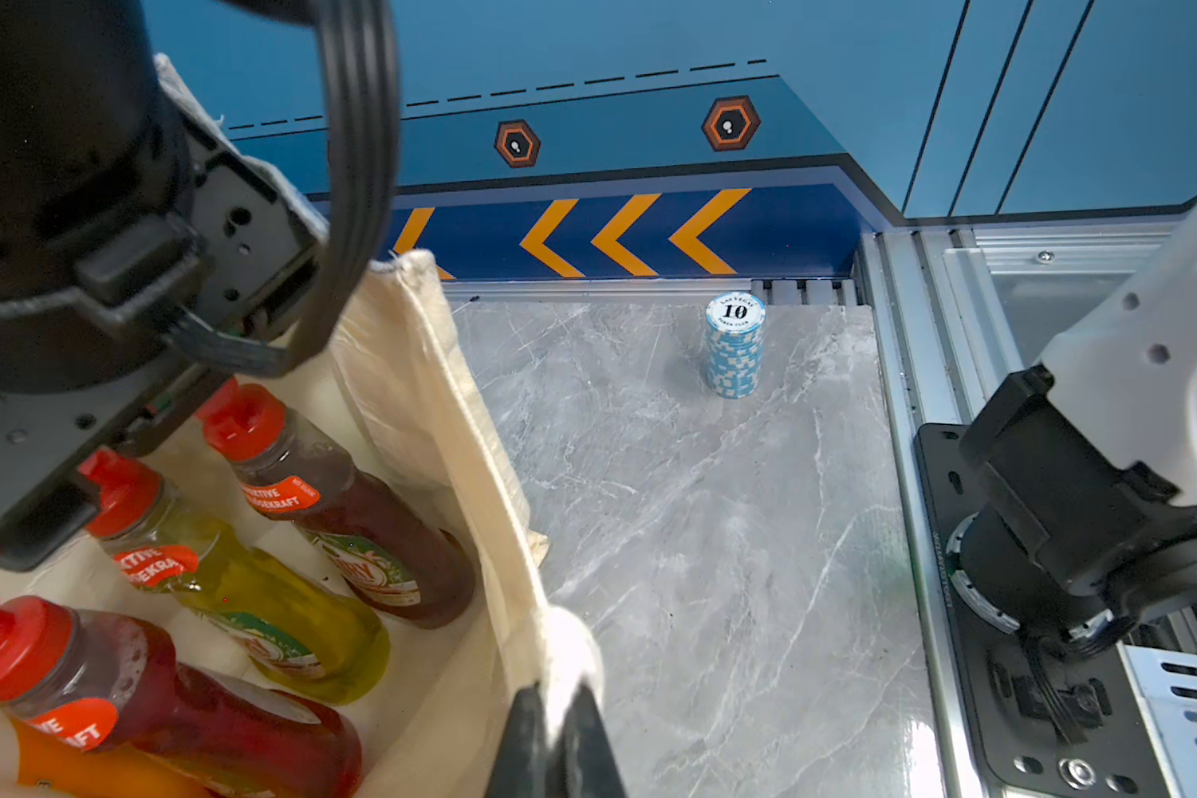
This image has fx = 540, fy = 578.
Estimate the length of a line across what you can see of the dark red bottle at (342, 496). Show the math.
Physical size ≈ 3.8 cm
Opposite edges: (309, 538), (363, 472)
Size in pixels = √((363 - 309)² + (538 - 472)²) = 85 px
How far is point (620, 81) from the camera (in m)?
0.470
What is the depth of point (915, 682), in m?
0.289
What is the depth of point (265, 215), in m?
0.142
